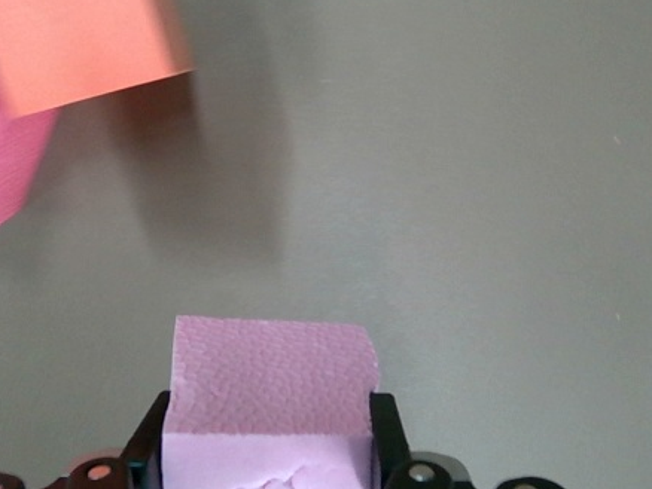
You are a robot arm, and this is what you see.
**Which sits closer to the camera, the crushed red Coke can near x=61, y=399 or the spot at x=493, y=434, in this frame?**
I can't find the crushed red Coke can in this picture.

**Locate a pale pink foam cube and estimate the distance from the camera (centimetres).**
x=265, y=436, 13.5 cm

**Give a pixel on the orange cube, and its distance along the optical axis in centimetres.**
x=63, y=0, 19.1 cm

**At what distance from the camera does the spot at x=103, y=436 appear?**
Around 31.7 cm

